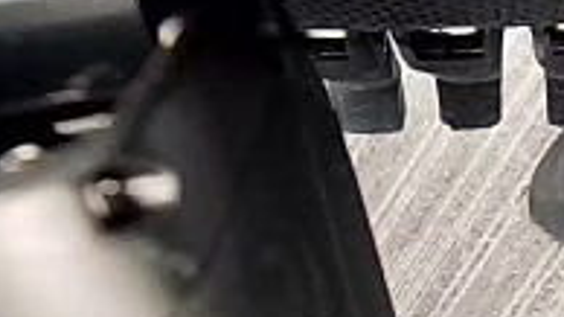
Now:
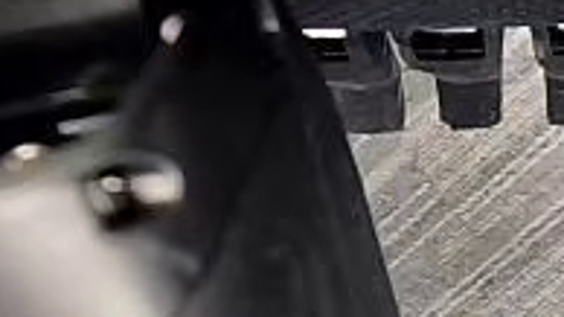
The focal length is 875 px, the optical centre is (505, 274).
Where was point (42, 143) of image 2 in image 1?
on the gripper
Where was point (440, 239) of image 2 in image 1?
out of view
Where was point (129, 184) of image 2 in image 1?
on the gripper
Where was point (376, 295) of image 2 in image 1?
on the gripper
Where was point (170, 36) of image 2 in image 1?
on the gripper
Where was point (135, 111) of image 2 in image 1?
on the gripper
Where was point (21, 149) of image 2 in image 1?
on the gripper
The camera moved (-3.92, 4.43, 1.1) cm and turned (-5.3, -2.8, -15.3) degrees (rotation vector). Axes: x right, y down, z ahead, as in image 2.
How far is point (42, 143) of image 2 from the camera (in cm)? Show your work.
Same point in image 1: it moves with the camera, so can't triangulate
Depth by eye ≈ 5.3 cm
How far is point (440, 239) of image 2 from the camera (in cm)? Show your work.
Same point in image 1: out of view, so can't triangulate
Depth by eye ≈ 64.1 cm
